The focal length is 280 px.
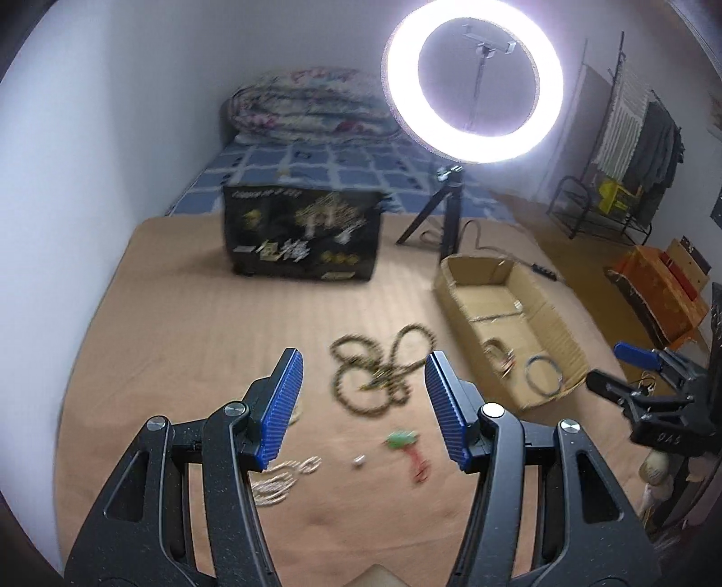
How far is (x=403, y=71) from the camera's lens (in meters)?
0.27

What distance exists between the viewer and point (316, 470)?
238 mm

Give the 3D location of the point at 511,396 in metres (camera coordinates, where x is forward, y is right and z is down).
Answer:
(0.256, 0.164, 0.122)

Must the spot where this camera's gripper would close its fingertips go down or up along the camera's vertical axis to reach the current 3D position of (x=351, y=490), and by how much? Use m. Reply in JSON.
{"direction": "down", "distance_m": 0.175}

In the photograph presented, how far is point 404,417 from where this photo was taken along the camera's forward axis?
0.29 m

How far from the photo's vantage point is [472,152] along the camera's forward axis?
355 millimetres

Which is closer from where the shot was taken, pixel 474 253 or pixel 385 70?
pixel 385 70

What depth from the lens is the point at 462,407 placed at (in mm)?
75

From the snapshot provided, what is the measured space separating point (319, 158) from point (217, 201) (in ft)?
1.38

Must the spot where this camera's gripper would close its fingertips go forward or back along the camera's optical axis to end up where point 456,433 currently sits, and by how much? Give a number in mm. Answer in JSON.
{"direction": "back", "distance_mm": 60}

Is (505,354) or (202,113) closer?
(505,354)

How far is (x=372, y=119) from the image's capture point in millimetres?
1001

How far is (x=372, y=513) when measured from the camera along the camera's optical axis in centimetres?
21.0

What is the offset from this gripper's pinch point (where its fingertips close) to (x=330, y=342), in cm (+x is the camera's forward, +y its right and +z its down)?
(22.9, -4.2, 4.0)

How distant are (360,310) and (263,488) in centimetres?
27.5

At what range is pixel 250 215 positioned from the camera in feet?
1.21

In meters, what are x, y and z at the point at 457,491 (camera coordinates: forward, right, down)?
(0.230, 0.105, 0.227)

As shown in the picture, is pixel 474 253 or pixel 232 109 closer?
pixel 474 253

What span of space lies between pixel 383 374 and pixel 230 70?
1.25m

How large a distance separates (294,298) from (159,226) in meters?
0.37

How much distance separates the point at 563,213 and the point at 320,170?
2104 mm

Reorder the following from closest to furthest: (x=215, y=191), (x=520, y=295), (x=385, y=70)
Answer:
1. (x=385, y=70)
2. (x=520, y=295)
3. (x=215, y=191)

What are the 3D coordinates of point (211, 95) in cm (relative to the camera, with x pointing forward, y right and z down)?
(70.9, -53.6, -67.4)

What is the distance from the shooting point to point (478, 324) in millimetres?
408

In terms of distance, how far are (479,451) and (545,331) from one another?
0.42 m

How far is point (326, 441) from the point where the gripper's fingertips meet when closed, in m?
0.19

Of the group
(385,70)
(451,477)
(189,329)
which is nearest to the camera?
(451,477)
